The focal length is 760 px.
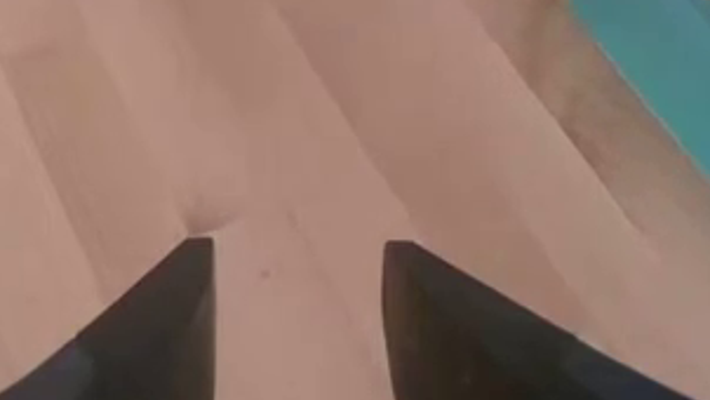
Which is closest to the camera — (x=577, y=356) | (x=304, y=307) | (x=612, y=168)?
(x=577, y=356)

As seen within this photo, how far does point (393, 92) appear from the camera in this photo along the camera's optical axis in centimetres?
39.3

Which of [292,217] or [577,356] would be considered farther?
[292,217]

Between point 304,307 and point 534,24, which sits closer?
point 304,307

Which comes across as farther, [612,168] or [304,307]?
[612,168]

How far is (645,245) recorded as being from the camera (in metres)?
0.38

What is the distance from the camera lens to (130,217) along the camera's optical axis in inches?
13.63

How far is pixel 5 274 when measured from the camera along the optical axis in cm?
32.7

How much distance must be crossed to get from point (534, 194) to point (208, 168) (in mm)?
157

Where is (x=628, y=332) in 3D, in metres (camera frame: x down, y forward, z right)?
(0.057, 0.357, 0.117)

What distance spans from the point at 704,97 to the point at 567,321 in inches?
4.85

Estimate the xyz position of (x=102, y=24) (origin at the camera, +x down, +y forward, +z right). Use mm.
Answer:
(-93, 385, -134)

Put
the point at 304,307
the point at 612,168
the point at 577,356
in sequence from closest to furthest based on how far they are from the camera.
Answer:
the point at 577,356
the point at 304,307
the point at 612,168

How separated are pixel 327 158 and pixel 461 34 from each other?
106 millimetres

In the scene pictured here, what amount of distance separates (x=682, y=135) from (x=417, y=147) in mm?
132

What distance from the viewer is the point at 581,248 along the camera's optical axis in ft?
1.22

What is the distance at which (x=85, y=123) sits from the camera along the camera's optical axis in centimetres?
36.1

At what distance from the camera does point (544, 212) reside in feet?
1.23

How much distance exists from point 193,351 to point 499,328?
0.102 ft

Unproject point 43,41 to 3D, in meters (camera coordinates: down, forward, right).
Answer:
(-0.083, 0.376, -0.163)

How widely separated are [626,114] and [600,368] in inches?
14.03

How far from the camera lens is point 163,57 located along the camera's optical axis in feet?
1.25

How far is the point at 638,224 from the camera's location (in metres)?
0.38
